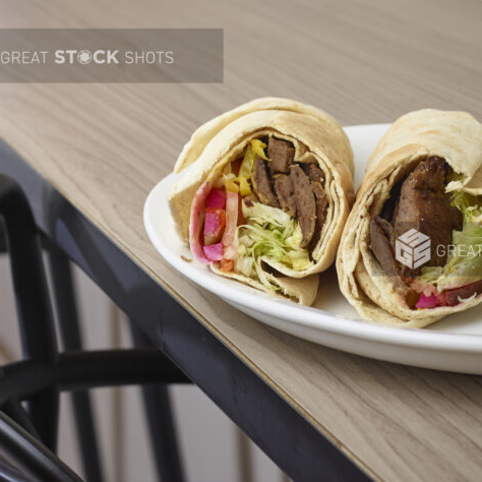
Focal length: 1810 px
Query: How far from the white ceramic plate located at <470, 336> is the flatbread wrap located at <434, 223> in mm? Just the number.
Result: 63
